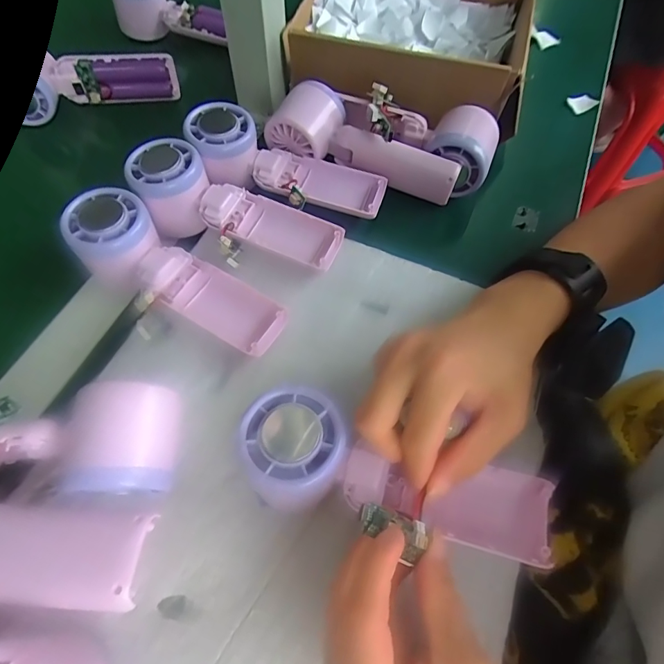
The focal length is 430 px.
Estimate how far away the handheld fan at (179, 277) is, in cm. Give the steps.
Endpoints: (69, 203), (265, 351)
Actual span ≈ 16.7 cm
Apparent span = √((265 - 69)² + (351 - 203)²) = 246 px
Depth = focal length × actual span / apparent span = 430 × 16.7 / 246 = 29.2 cm
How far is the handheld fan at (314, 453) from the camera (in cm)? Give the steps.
Endpoints: (239, 436), (549, 505)
Actual span ≈ 16.3 cm
Apparent span = √((549 - 239)² + (505 - 436)²) = 318 px
Depth = focal length × actual span / apparent span = 430 × 16.3 / 318 = 22.0 cm
